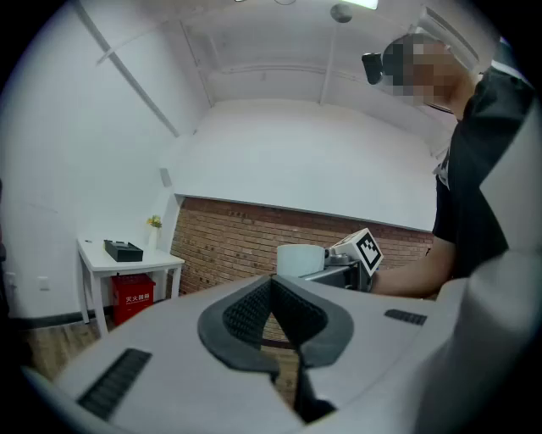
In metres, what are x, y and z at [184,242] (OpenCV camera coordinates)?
(-0.995, 0.306, 1.294)

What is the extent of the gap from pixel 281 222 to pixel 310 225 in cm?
28.9

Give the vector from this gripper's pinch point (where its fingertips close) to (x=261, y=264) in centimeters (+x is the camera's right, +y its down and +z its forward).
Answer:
(-10.0, 40.9, 108.0)

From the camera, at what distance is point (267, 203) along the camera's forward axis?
46.14 inches

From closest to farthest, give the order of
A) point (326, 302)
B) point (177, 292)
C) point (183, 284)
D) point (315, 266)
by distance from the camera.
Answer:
point (326, 302)
point (315, 266)
point (177, 292)
point (183, 284)

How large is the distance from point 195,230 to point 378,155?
2.339 m

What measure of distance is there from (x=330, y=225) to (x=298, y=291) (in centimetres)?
128.7

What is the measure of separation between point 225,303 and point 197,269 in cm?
148.4

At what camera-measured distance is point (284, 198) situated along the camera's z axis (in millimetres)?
1167

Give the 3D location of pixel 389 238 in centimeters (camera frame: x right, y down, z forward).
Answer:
(133.8, 25.3, 113.2)

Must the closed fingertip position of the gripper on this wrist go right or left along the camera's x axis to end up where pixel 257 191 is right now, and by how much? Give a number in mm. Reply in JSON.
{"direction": "left", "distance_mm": 131}

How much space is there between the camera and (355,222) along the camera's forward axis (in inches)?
47.53

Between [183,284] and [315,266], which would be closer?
[315,266]

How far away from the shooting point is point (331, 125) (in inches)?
52.13

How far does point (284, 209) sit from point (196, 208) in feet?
3.326

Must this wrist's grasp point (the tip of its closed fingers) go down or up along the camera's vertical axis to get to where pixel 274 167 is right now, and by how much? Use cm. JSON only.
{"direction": "up", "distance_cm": 54.5}

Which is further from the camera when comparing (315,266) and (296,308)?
(315,266)

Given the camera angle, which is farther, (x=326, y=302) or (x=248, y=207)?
(x=248, y=207)

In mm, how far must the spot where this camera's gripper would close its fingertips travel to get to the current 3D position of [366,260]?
156

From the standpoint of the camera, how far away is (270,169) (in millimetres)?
1234

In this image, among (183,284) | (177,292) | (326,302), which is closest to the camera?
(326,302)

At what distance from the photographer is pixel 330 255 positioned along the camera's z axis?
0.220 metres

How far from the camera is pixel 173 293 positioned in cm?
93.7

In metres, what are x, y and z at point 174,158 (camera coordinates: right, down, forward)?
(-1.143, -0.689, 1.226)

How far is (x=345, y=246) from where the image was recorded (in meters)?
0.195

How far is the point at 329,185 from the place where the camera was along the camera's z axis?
1.160 meters

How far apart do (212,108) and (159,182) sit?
1413 millimetres
